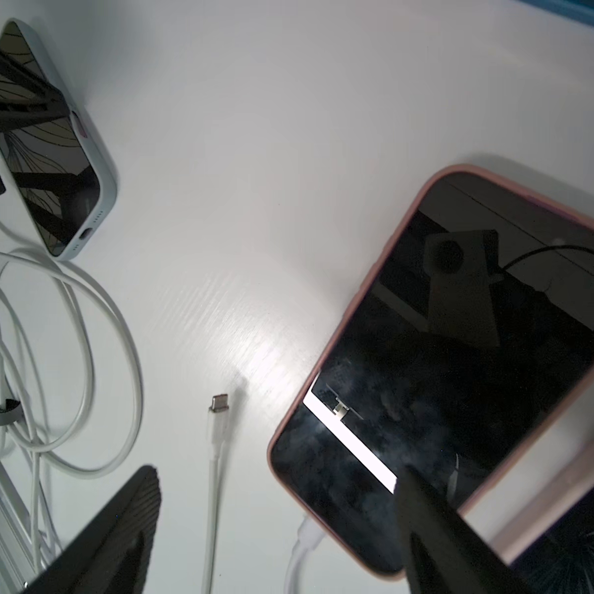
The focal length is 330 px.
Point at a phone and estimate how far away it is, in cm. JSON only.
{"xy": [505, 293], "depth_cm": 11.3}
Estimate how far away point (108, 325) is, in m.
0.221
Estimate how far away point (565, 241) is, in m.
0.105
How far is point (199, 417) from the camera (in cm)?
19.0
